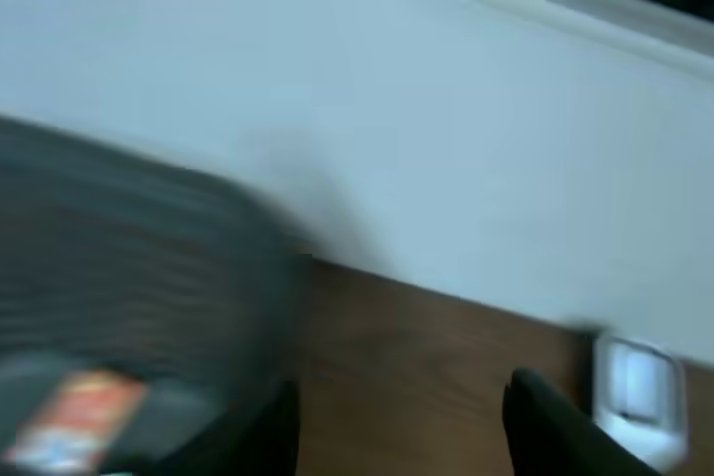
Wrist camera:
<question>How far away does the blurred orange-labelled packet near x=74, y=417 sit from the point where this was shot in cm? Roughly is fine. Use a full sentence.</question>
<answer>Relative to the camera, the blurred orange-labelled packet near x=74, y=417 sits at a depth of 34 cm.</answer>
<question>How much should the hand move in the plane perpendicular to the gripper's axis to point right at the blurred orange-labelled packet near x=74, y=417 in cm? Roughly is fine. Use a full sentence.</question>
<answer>For the TCP to aim directly at the blurred orange-labelled packet near x=74, y=417, the required in-plane correction is 26 cm to the left and 21 cm down.</answer>
